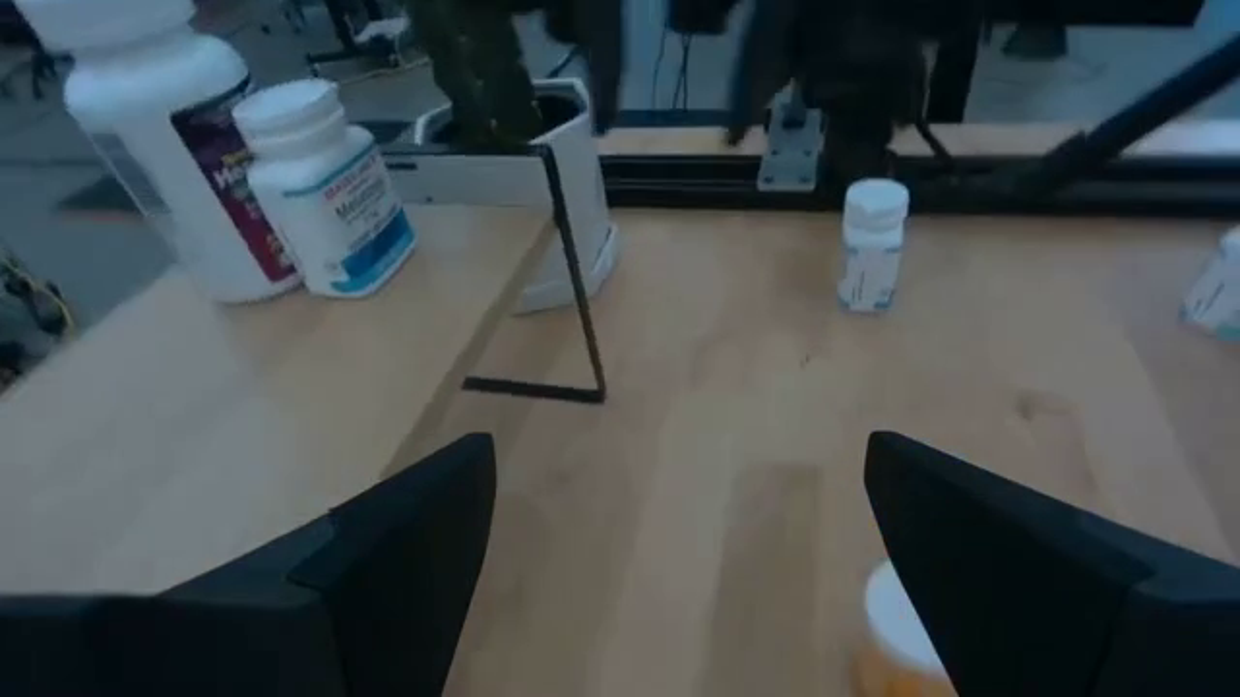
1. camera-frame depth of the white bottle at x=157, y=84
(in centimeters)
22.5cm
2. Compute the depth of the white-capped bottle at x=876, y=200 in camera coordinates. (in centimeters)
40.6cm
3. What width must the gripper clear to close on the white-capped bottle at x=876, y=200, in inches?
1.5in
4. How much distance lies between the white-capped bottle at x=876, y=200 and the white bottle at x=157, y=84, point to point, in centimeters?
37.9cm
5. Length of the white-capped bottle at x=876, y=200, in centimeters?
8.9cm
